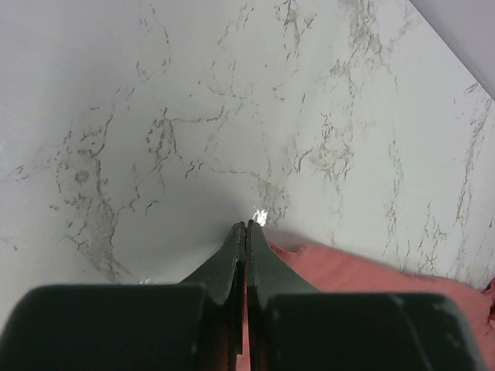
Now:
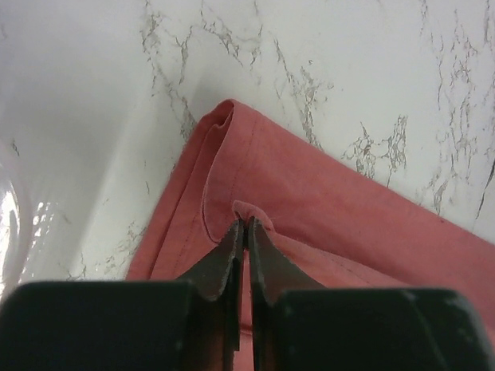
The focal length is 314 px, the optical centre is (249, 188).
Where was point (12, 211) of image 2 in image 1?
out of view
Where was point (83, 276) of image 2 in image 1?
out of view
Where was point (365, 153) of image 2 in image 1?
out of view
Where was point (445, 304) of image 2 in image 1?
on the gripper
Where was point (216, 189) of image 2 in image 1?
out of view
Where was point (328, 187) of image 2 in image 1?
out of view
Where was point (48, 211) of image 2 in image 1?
out of view
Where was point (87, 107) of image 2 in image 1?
out of view
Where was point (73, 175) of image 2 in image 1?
out of view
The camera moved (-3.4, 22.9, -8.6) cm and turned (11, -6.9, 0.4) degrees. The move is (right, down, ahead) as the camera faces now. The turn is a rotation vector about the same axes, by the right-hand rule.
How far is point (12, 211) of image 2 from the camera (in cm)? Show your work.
In image 1: out of view, so can't triangulate
Estimated depth: about 17.1 cm
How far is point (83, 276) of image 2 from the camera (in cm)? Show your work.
In image 1: out of view, so can't triangulate
Estimated depth: about 18.9 cm
